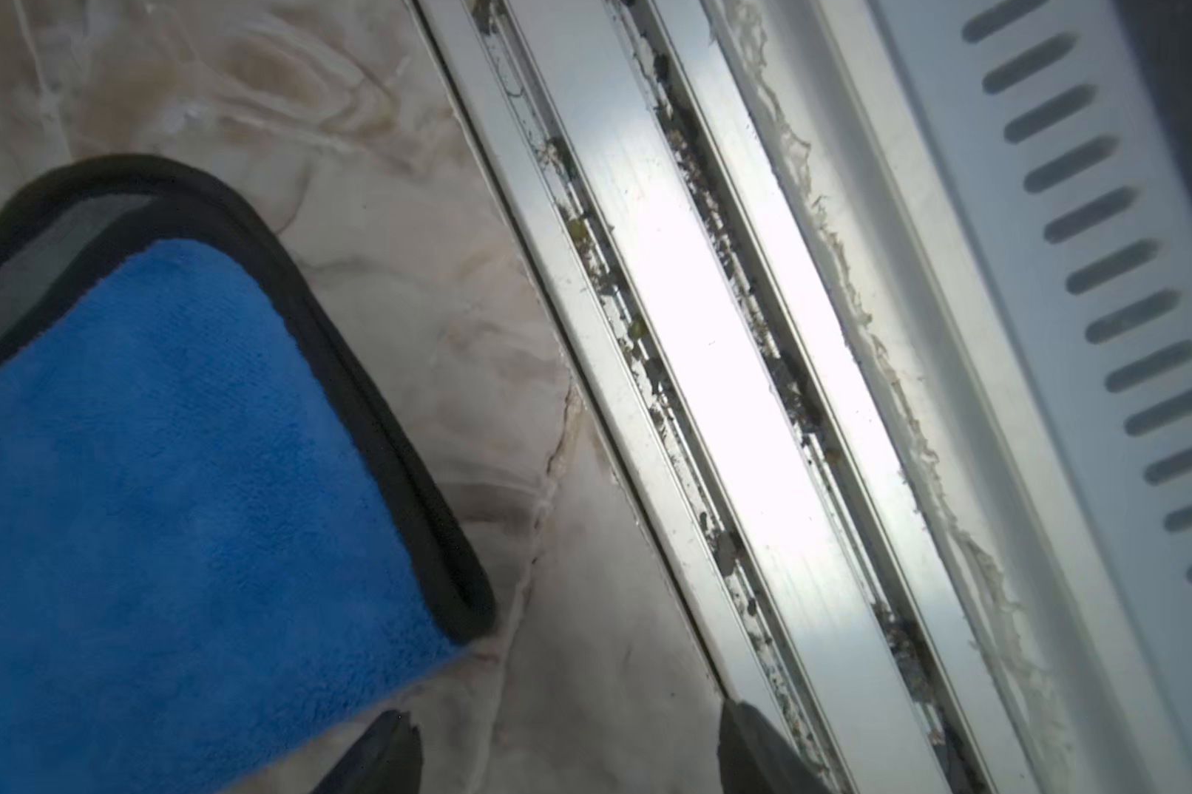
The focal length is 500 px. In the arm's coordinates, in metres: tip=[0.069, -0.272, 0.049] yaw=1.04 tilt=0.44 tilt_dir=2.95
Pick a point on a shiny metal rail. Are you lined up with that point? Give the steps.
Shiny metal rail: at (713, 372)
Where the gripper would land: (593, 641)
Offset right in the picture ≈ 0.030 m
Offset up in the picture ≈ 0.066 m
Picture right, in the arm's axes = (cos(yaw), sin(yaw)) = (cos(1.04), sin(1.04)) = (0.506, 0.862)
Picture up, in the arm's axes = (-sin(yaw), cos(yaw)) = (-0.862, 0.506)
Move = offset right × picture right + offset up × picture up = 0.030 × (0.506, 0.862) + 0.066 × (-0.862, 0.506) = (-0.042, 0.059) m
Target = tip + move = (0.069, -0.272) + (-0.042, 0.059) = (0.027, -0.213) m
Length of the move = √((-0.042)² + 0.059²) = 0.072 m
Lined up (within 0.02 m)? 0.072 ≥ 0.02, so no
